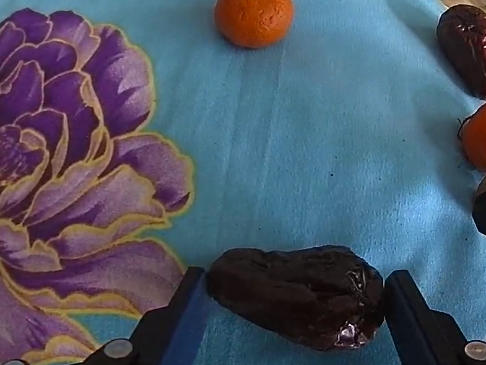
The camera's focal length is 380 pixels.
> If this image were a map with north pointing down, which of the orange at <254, 11> or the large dark wrinkled date at <319, 299> would lie further north?
the large dark wrinkled date
> If the orange at <254, 11> and the large dark wrinkled date at <319, 299> were towed in a line straight toward the camera, would the large dark wrinkled date at <319, 299> be in front?
yes
